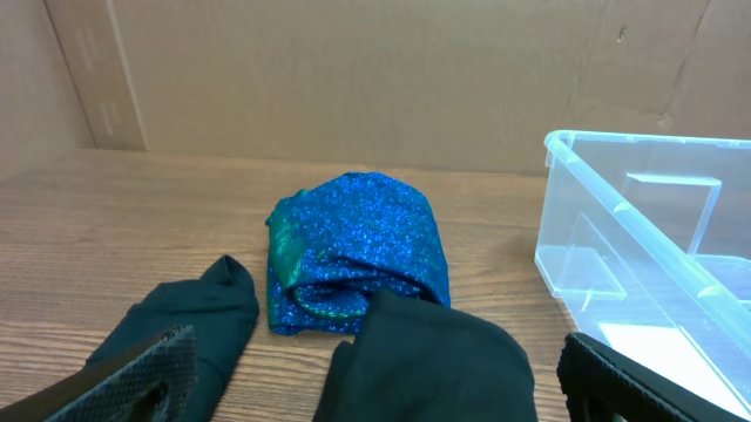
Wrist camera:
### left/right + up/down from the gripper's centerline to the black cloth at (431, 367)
3.4 centimeters right; 11.3 centimeters down

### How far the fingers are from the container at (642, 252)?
About 21.0 centimeters

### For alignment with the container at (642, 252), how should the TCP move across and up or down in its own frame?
16.2 centimeters right; 5.1 centimeters down

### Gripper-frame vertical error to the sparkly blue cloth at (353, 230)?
8.2 centimeters down

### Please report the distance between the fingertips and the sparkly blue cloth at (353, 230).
About 22.6 centimeters

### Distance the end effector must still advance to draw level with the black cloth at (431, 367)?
About 9.4 centimeters

